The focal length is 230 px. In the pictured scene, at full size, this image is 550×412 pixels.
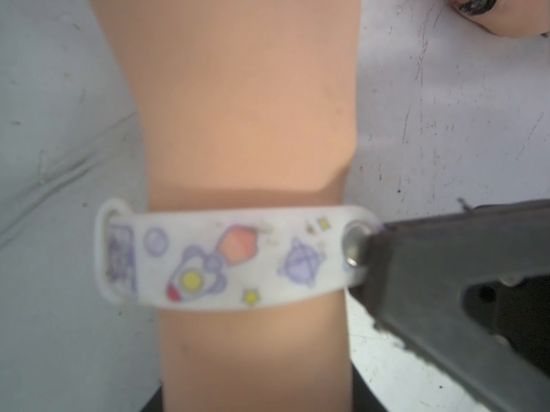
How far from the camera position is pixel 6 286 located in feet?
0.216

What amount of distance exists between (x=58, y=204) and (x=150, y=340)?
5.3 cm

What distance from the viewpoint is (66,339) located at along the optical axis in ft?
0.239

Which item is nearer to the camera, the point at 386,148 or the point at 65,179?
the point at 65,179

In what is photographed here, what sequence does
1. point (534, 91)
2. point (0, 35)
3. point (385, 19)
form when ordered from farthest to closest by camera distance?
point (534, 91)
point (385, 19)
point (0, 35)

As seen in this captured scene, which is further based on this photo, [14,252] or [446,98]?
[446,98]

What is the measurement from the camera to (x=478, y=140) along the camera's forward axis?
14.1 cm

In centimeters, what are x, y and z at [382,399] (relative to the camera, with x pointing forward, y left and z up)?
(13.0, -5.8, -9.9)

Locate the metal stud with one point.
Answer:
(354, 245)

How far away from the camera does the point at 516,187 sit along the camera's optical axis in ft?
0.530

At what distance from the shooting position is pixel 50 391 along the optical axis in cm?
7.2

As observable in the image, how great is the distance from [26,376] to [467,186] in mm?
213

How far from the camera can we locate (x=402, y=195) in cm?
12.3

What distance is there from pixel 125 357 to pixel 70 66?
0.301 feet

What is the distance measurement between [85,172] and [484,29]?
0.208 m

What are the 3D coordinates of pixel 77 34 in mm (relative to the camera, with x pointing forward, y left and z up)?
(67, 60, 49)

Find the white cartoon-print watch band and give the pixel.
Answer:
(243, 256)

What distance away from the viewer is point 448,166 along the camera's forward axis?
13.3 centimetres

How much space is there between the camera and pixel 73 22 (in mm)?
66
